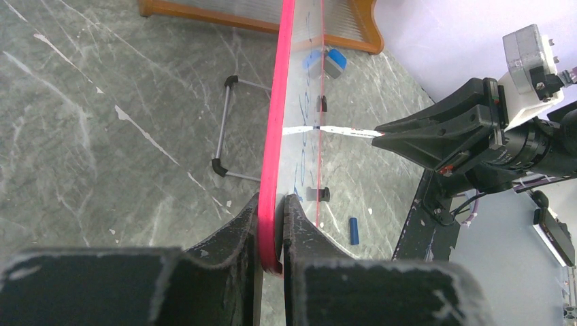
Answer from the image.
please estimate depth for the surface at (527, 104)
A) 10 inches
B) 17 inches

A

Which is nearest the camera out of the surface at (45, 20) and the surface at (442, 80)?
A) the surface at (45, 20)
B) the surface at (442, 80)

A

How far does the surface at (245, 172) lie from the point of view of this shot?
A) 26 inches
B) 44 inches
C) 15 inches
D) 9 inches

C

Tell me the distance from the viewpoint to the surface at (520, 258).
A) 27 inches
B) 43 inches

A

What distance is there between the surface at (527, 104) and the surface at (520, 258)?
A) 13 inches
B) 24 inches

B

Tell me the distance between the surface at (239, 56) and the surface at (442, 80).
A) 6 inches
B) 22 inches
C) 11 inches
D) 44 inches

B

